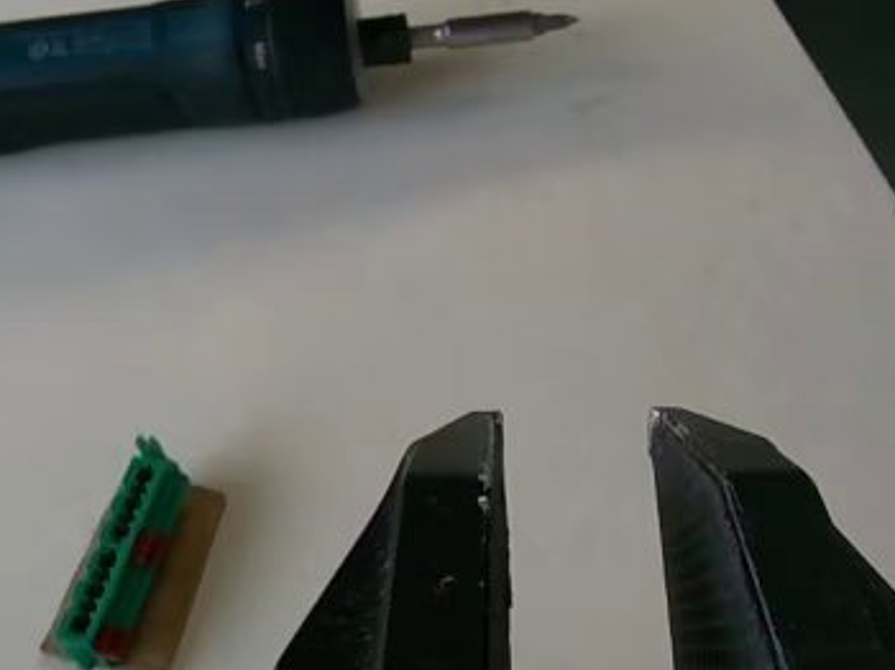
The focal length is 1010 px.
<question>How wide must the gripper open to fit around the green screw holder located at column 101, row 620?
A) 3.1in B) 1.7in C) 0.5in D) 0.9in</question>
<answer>C</answer>
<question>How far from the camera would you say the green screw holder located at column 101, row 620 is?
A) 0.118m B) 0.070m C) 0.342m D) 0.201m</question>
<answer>D</answer>
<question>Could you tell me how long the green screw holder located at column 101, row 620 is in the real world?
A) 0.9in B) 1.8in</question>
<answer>B</answer>
